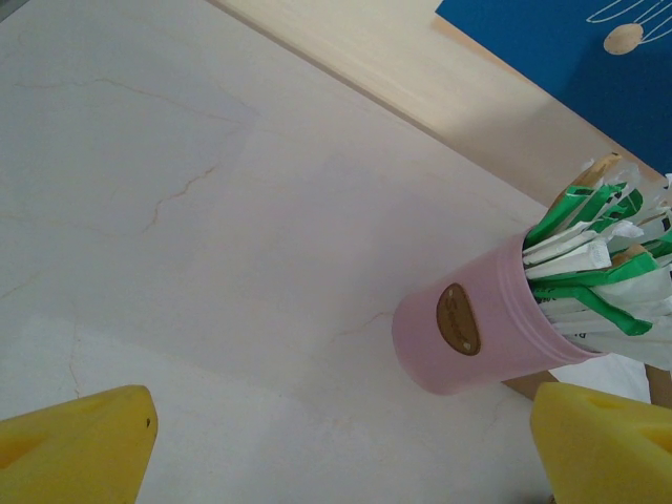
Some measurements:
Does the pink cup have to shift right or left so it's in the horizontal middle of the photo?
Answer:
Left
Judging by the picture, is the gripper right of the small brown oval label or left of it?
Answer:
Left
